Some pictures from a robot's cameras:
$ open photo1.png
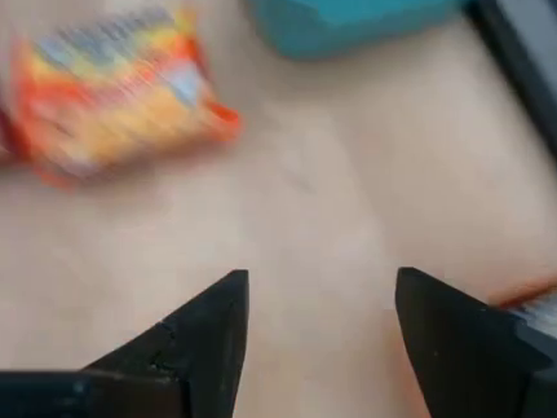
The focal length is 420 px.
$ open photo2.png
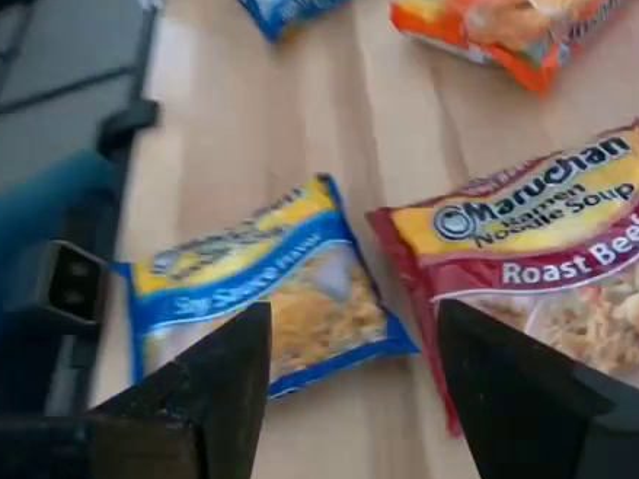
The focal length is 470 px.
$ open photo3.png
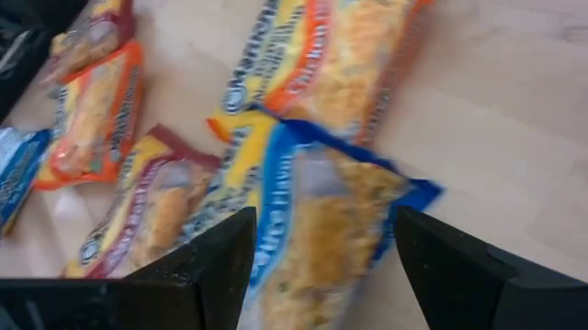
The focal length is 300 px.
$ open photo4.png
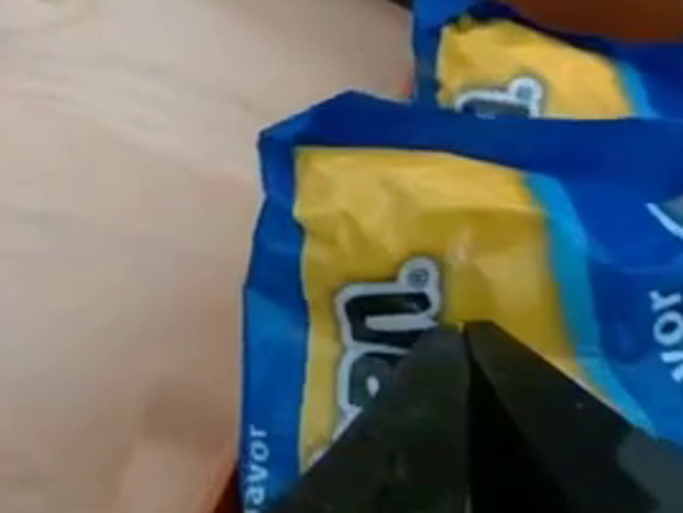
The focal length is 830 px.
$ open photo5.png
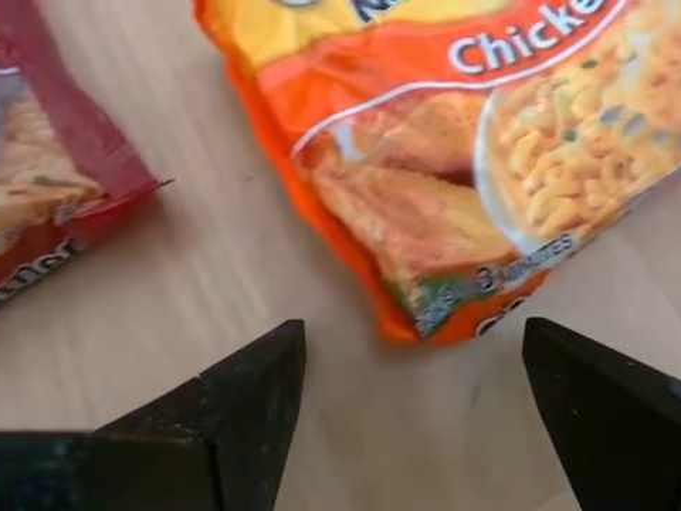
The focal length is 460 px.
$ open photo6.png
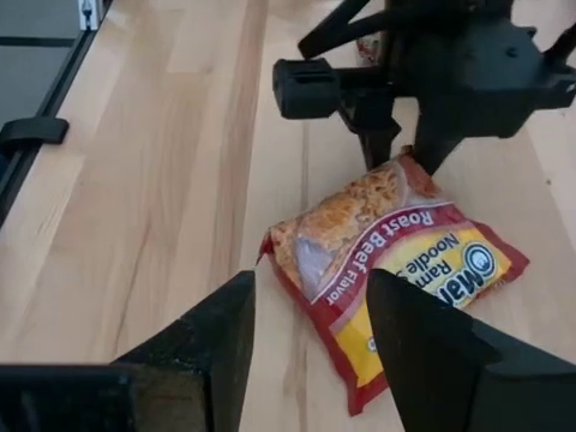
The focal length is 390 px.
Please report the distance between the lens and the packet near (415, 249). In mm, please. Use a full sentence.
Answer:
The z-distance from the camera to the packet near (415, 249) is 230 mm.
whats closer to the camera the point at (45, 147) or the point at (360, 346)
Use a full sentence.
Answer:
Comparing the point at (45, 147) and the point at (360, 346), the smaller distance from the camera belongs to the point at (360, 346).
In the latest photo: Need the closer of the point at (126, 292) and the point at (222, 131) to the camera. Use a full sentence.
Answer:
Between the point at (126, 292) and the point at (222, 131), the one that comes first in depth is the point at (126, 292).
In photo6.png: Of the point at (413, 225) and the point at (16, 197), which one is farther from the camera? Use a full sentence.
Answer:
For the point at (16, 197) versus the point at (413, 225), the deeper object is the point at (16, 197).
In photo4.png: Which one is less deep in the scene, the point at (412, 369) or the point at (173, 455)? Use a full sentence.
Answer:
Weighing the point at (412, 369) against the point at (173, 455) for camera distance, the nearer is the point at (412, 369).
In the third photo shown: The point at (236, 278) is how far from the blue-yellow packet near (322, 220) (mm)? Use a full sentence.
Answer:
distance from the blue-yellow packet near (322, 220) to the point at (236, 278) is roughly 53 mm
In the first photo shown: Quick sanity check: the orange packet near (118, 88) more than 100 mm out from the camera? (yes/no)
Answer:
yes
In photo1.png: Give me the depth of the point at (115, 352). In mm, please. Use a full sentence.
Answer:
The image puts the point at (115, 352) at a depth of 63 mm.
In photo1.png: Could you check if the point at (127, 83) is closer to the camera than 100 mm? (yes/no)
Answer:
no
